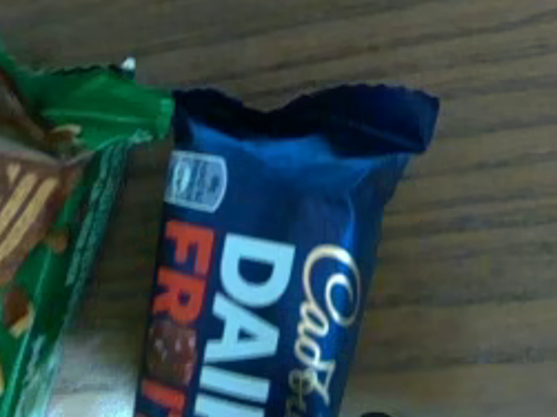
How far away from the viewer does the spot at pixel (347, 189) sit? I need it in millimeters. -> About 101 millimeters
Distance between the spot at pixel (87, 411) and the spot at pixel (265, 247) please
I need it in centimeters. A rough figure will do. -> About 5 centimeters
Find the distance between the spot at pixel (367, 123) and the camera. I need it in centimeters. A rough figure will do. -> About 10 centimeters
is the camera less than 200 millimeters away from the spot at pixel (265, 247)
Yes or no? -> Yes
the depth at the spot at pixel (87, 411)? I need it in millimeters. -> About 121 millimeters
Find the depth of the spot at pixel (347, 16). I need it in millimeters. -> About 118 millimeters
